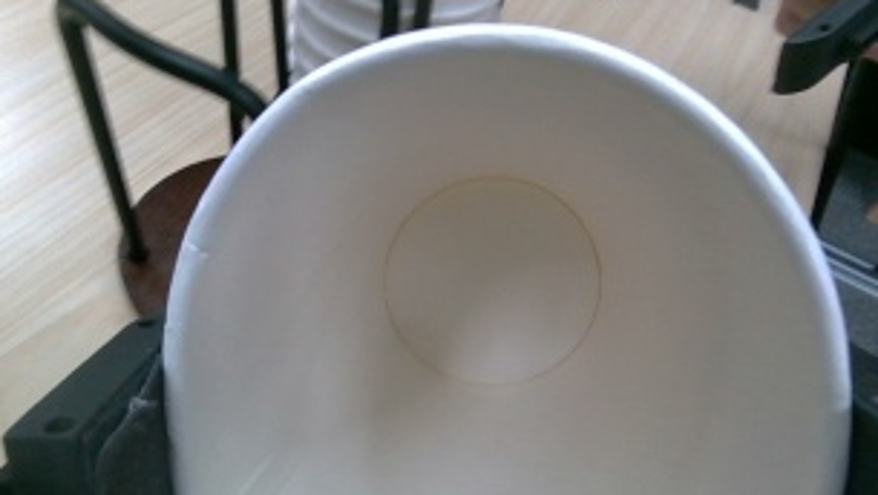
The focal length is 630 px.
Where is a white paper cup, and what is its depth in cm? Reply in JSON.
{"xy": [499, 366], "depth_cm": 12.9}
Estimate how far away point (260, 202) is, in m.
0.077
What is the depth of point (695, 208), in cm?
7.8
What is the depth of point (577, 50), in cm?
6.6
